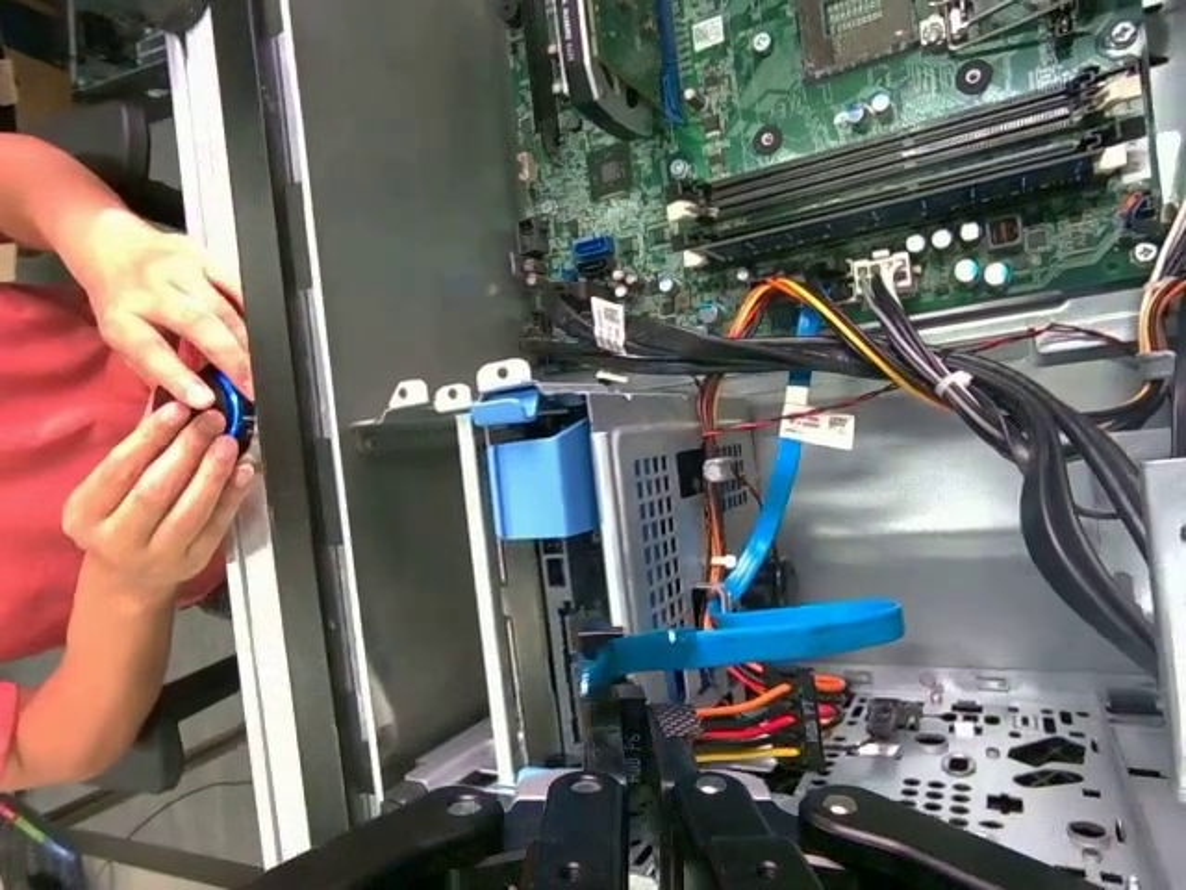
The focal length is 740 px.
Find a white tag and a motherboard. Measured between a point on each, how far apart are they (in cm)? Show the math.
White tag: pixel (834, 431), depth ≈ 25.2 cm
Motherboard: pixel (957, 147), depth ≈ 26.0 cm
Gap across the image ≈ 11.2 cm
Depth gap = 26.0 - 25.2 = 0.8 cm
Straight-line distance = √(gap across the image² + depth gap²) = √(11.2² + 0.8²) = 11.2 cm
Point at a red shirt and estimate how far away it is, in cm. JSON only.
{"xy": [71, 399], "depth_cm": 62.6}
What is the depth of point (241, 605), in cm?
51.4
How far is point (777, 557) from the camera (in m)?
0.297
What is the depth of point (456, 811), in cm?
10.9
